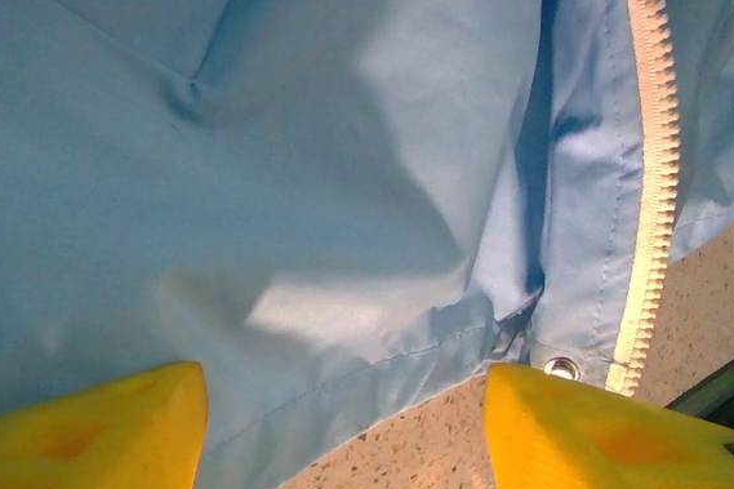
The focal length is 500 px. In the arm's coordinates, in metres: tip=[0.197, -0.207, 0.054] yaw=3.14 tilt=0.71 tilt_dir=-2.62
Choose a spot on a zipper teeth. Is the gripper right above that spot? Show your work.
Zipper teeth: pixel (655, 96)
Going straight down, the gripper lands at: (282, 348)
Error right in the image ≈ 0.085 m
Error up in the image ≈ 0.056 m
Image right, in the arm's axes = (cos(yaw), sin(yaw)) = (cos(3.14), sin(3.14)) = (-1.000, 0.002)
Image up, in the arm's axes = (-sin(yaw), cos(yaw)) = (-0.002, -1.000)
Move = error right × image right + error up × image up = 0.085 × (-1.000, 0.002) + 0.056 × (-0.002, -1.000) = (-0.085, -0.056) m
Target = tip + move = (0.197, -0.207) + (-0.085, -0.056) = (0.112, -0.263) m
Distance to move = √((-0.085)² + (-0.056)²) = 0.102 m
Lined up (within 0.02 m)? 0.102 ≥ 0.02, so no
